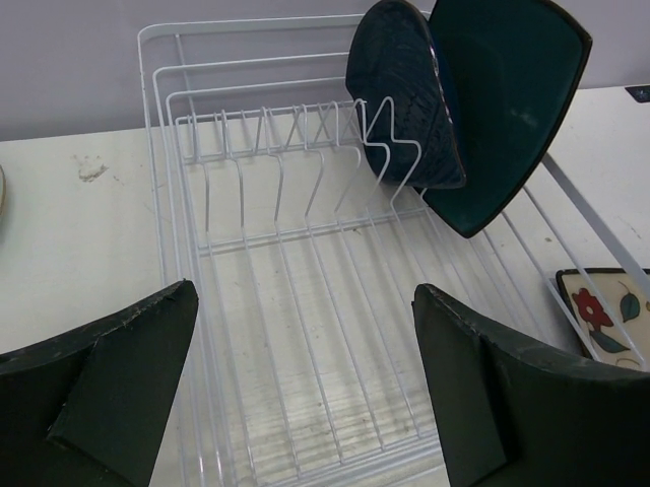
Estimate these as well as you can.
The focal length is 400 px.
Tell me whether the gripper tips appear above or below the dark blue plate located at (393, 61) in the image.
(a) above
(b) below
(b)
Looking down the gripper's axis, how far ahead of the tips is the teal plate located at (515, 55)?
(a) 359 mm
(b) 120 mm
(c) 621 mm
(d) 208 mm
(d)
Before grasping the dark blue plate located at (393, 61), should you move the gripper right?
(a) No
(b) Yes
(b)
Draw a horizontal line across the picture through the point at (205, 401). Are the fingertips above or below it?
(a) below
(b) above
(b)
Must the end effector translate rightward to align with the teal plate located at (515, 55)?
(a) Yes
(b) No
(a)
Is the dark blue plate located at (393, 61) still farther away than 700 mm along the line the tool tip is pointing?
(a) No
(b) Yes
(a)
